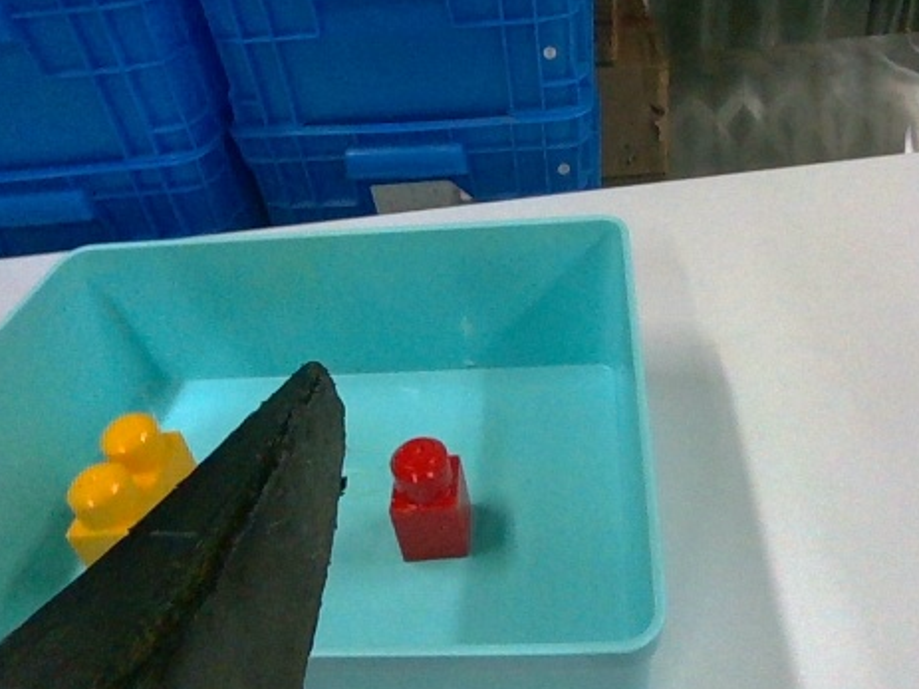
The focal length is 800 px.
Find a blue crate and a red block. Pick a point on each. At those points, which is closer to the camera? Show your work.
Blue crate: at (457, 16), depth: about 62.9 cm
Red block: at (431, 513), depth: about 35.8 cm
Compare the depths: 35.8 < 62.9
Closer to the camera: red block
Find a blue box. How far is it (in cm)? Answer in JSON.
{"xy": [485, 338], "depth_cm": 47.2}
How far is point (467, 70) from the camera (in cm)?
65.5
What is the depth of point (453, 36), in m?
0.639
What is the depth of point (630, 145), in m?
1.122
